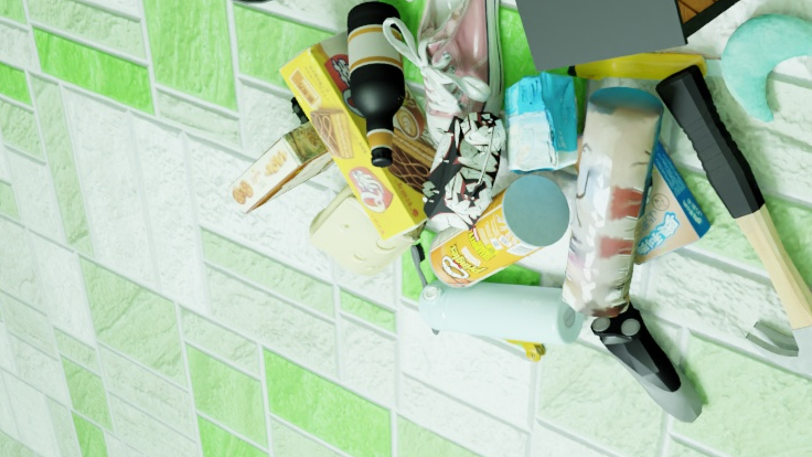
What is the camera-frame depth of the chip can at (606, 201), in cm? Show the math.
Edges: (628, 87), (587, 316)
Real size across the view ≈ 22.8 cm
Apparent size = √((628 − 587)² + (316 − 87)²) = 233 px
Focal length ≈ 1010 px
Depth = focal length × real size ÷ apparent size = 1010 × 22.8 ÷ 233 = 98.8 cm
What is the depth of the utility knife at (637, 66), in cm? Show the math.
Edges: (567, 72), (705, 63)
Real size across the view ≈ 13.4 cm
Apparent size = √((705 − 567)² + (72 − 63)²) = 138 px
Depth = focal length × real size ÷ apparent size = 1010 × 13.4 ÷ 138 = 98.1 cm
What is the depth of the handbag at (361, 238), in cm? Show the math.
Edges: (319, 212), (397, 256)
Real size across the view ≈ 11.2 cm
Apparent size = √((397 − 319)² + (256 − 212)²) = 90 px
Depth = focal length × real size ÷ apparent size = 1010 × 11.2 ÷ 90 = 125.7 cm
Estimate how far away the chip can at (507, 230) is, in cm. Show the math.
Edges: (439, 280), (562, 191)
Real size across the view ≈ 16.6 cm
Apparent size = √((562 − 439)² + (280 − 191)²) = 152 px
Depth = focal length × real size ÷ apparent size = 1010 × 16.6 ÷ 152 = 110.3 cm
